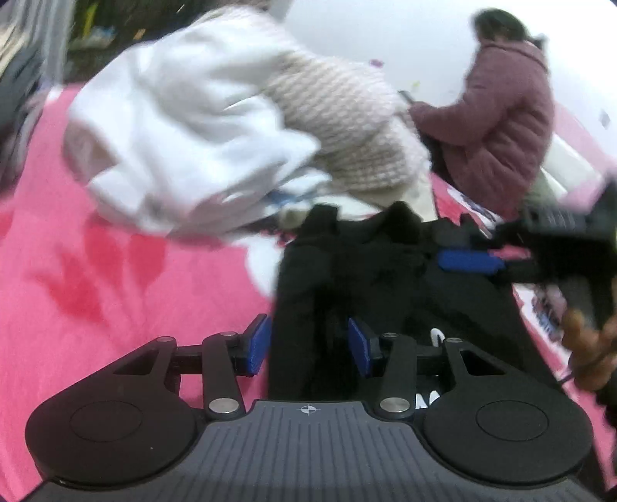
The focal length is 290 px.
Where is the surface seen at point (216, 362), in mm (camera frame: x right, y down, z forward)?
(-28, 32, 78)

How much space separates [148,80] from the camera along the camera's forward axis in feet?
0.763

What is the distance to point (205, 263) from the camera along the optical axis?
0.736 feet

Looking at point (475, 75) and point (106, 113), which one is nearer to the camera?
point (106, 113)

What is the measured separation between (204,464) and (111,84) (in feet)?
1.241

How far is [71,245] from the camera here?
0.179 m

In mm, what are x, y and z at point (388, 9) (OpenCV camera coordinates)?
(462, -1420, 1203)

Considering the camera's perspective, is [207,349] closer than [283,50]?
Yes

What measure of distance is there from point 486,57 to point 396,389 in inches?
36.09

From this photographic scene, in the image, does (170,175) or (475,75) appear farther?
(475,75)

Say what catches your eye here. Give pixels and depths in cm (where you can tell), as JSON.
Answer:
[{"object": "black fabric garment", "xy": [385, 278]}, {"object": "pink bed cover", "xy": [96, 270], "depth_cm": 17.6}]

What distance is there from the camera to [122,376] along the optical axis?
0.207 feet

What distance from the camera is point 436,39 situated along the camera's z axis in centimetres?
126.9

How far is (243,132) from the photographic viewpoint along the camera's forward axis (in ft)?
0.760

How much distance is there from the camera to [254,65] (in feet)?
0.821

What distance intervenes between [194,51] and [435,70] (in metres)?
1.745

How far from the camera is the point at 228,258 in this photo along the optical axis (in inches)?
9.34

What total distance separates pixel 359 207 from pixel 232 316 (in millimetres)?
239
